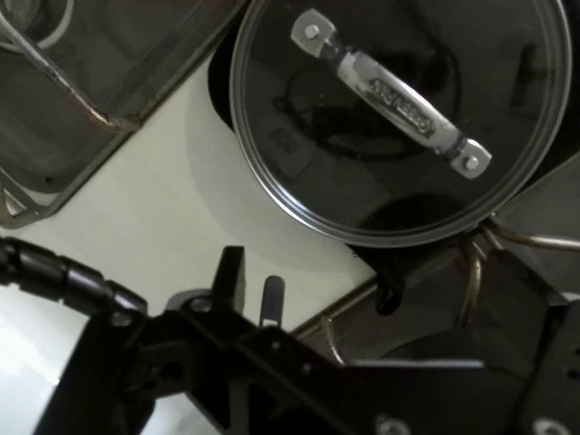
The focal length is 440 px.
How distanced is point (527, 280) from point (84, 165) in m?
0.264

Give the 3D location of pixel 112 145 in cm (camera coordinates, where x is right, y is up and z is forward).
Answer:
(-11.3, 4.6, 28.0)

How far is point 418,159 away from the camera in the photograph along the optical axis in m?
0.247

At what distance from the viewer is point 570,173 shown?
25.7 centimetres

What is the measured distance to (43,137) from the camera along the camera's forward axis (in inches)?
11.29

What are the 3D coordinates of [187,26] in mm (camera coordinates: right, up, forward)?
(-58, 108, 251)

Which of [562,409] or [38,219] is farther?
[38,219]

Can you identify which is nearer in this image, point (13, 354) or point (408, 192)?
point (408, 192)

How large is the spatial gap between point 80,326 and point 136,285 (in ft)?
0.203

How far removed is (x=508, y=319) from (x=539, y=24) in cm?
15.3

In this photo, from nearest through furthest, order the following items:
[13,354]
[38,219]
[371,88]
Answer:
[371,88], [38,219], [13,354]

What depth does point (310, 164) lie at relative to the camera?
259 millimetres

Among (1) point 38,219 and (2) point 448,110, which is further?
(1) point 38,219

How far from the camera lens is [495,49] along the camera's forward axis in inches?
8.67

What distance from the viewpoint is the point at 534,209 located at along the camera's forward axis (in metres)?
0.268

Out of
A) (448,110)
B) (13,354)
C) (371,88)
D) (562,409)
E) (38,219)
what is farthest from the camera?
(13,354)

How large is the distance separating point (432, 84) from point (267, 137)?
0.093m

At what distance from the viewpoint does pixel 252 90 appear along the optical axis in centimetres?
24.8

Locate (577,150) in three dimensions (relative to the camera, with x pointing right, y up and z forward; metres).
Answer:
(0.154, 0.036, 0.241)

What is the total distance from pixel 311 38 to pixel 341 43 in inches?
0.59

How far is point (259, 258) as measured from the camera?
11.77 inches

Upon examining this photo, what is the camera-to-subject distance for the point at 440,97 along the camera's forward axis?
0.230 metres
